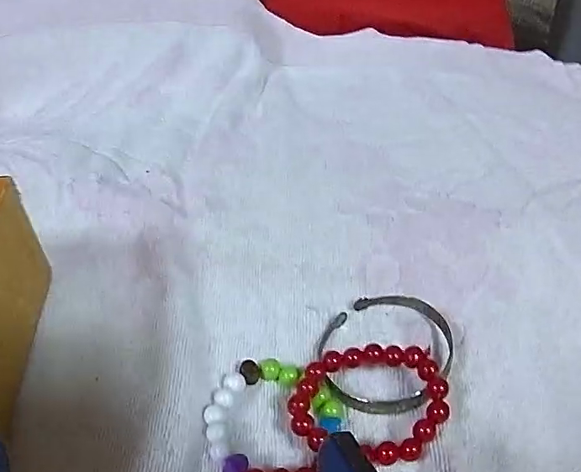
**Question:** Please give distance of the spot at pixel column 351, row 141 from the spot at pixel column 301, row 222. (Unit: m) No need to be exact.
**Answer:** roughly 0.11 meters

**Question:** Could you work out the distance between the spot at pixel column 496, row 72 and the spot at pixel column 57, row 180, in m? No need to be exact.
**Answer:** roughly 0.47 meters

**Question:** Depth of the spot at pixel column 57, row 180 from the viewer, in m? No need to be exact.
**Answer:** roughly 0.31 meters

**Question:** Where along the depth axis is the spot at pixel column 301, row 222, counting from the camera, in m? No need to be exact.
**Answer:** roughly 0.29 meters

**Question:** which is nearer, the spot at pixel column 395, row 3 or the spot at pixel column 351, row 141
**Answer:** the spot at pixel column 351, row 141

**Question:** At what distance from the camera does the spot at pixel column 567, row 251 appear, in m? No need to be exact.
**Answer:** roughly 0.28 meters

**Question:** What's the camera's distance to the spot at pixel column 288, row 123, in m? No need to be exact.
**Answer:** roughly 0.39 meters

**Question:** What depth does the camera see the spot at pixel column 496, row 72 at, in m? No need to be exact.
**Answer:** roughly 0.53 meters

